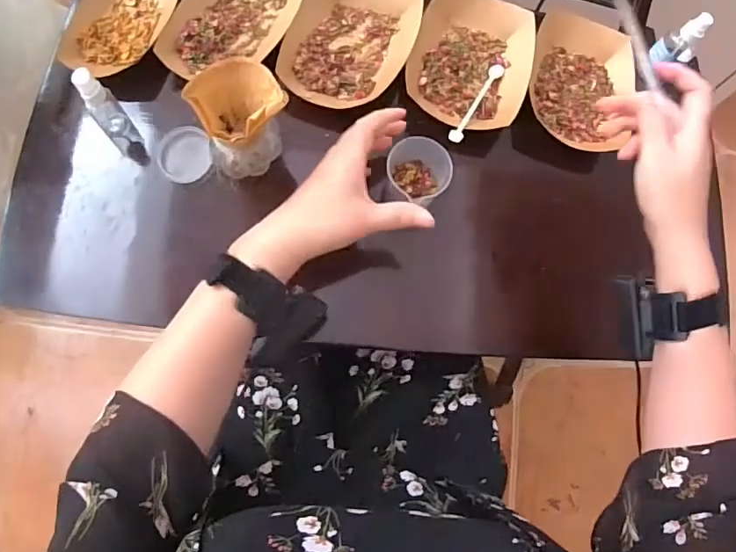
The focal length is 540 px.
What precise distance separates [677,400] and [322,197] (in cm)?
30.4

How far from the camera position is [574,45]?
21.96 inches

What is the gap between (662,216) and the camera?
329 mm

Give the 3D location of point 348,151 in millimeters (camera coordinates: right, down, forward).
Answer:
(-16, -98, 420)

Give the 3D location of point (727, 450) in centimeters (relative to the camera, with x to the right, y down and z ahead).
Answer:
(26.1, 13.2, 31.8)

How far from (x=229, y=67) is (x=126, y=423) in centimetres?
29.0

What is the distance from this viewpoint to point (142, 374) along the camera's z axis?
345 mm

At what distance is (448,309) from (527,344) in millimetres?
111

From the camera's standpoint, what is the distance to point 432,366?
580 mm

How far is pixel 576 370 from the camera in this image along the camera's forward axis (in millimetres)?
1153

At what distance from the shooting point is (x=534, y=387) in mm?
1123

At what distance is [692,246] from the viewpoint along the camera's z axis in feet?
1.07

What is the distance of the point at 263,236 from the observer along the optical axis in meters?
0.39

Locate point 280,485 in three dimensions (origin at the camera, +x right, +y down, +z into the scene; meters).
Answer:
(-0.077, 0.182, 0.442)

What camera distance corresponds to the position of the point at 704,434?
1.058 feet
